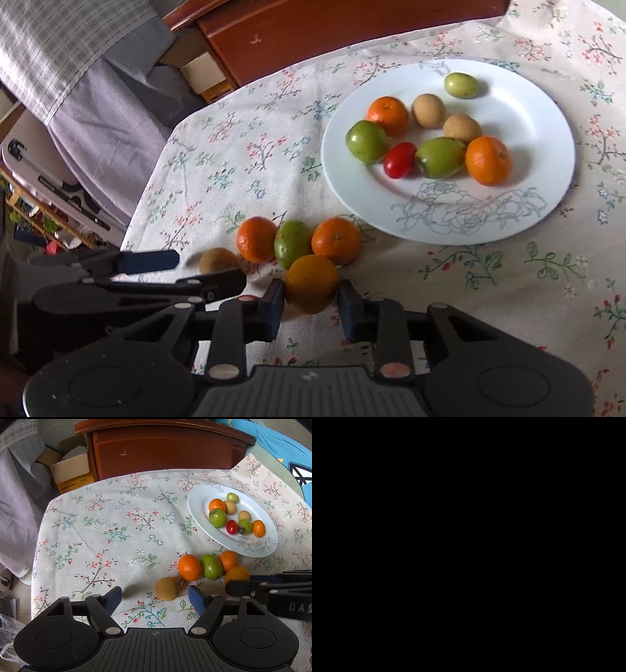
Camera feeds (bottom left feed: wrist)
the brown fruit @ (x=166, y=589) depth (from camera) - 15.0 centimetres.
the floral tablecloth @ (x=109, y=535) vs the open cardboard box @ (x=71, y=471) nearer - The floral tablecloth.
which farther the dark wooden cabinet @ (x=167, y=452) or pixel (x=52, y=516) - The dark wooden cabinet @ (x=167, y=452).
nearest to cam (pixel (x=162, y=448)|pixel (x=224, y=560)) - Pixel (x=224, y=560).
closer: pixel (x=212, y=438) or pixel (x=79, y=656) - Pixel (x=79, y=656).
lens-to-pixel (x=191, y=624) distance - 14.6 centimetres.
pixel (x=145, y=594) z-depth - 16.7 centimetres.
